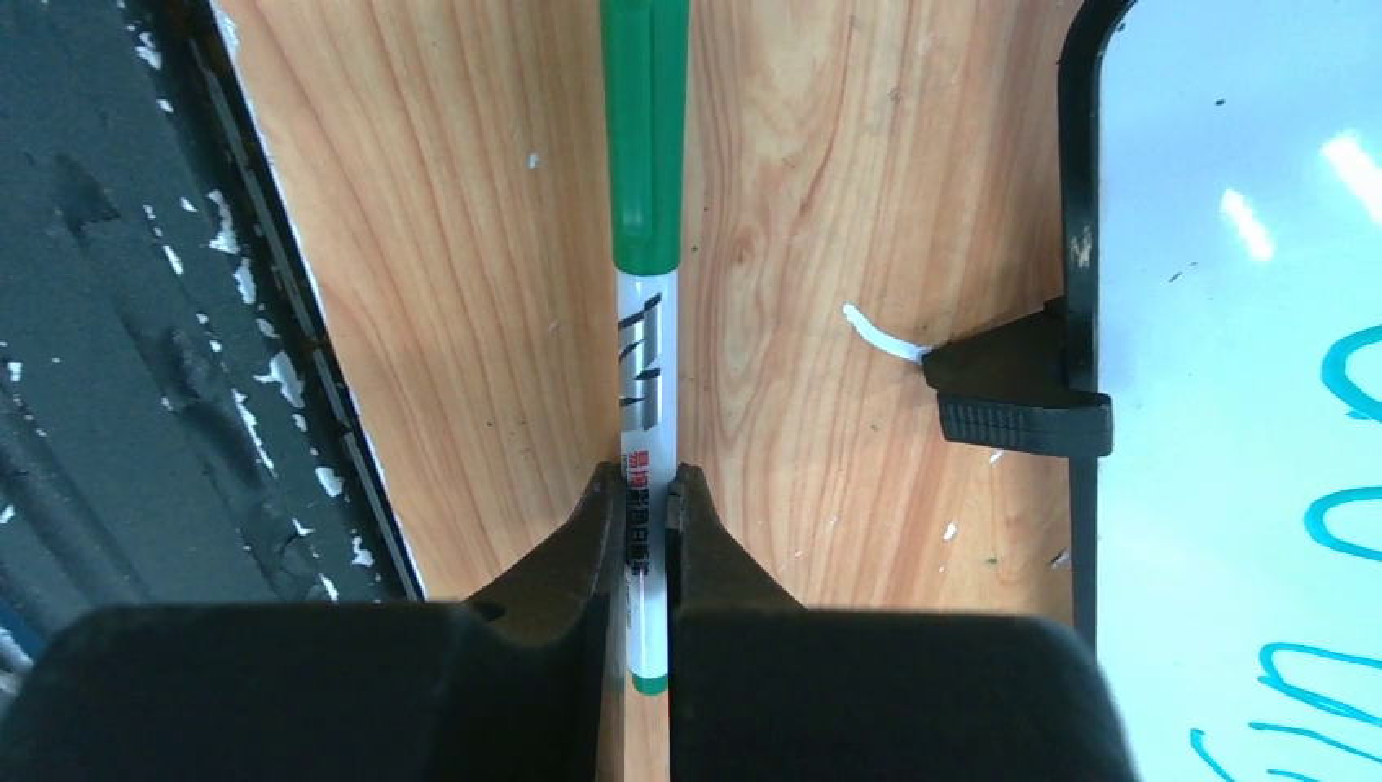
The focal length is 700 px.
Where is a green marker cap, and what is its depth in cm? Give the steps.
Location: (654, 191)
Edge pixels: (607, 137), (683, 137)
Apparent size = 683 − 607 = 76 px
Actual size ≈ 1.1 cm
Depth = focal length × actual size ÷ apparent size = 700 × 1.1 ÷ 76 = 10.1 cm
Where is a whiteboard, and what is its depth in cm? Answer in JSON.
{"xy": [1241, 80], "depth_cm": 9.2}
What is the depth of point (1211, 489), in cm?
13.7
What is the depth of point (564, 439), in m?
0.14
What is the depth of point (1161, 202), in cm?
10.8
